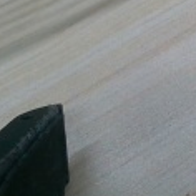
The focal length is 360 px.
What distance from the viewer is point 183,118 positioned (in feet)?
0.370

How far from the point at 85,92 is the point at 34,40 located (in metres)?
0.030

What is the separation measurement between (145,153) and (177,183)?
13mm

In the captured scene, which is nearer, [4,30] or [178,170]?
[178,170]

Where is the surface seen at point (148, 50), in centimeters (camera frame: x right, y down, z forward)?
(1.8, -1.7, 12.8)

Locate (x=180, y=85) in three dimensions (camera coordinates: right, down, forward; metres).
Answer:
(0.028, -0.004, 0.119)

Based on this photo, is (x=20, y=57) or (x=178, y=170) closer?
(x=178, y=170)

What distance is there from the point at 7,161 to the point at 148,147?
0.051 meters

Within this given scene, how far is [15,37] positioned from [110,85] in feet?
0.137

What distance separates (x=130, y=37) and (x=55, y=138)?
58 millimetres

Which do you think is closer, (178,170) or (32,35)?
(178,170)

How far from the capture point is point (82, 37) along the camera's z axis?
13.6 centimetres

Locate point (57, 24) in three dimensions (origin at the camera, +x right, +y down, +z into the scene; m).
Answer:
(-0.014, -0.027, 0.141)

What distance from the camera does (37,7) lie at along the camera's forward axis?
0.480 feet

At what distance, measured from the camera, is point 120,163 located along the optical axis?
0.361ft

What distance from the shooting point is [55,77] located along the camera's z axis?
13.0 cm

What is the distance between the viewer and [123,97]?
12.1cm

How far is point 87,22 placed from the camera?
0.139 meters

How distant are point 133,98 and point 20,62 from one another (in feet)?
0.141

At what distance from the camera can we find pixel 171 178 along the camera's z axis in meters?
0.105

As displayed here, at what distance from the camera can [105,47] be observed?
13.2 cm
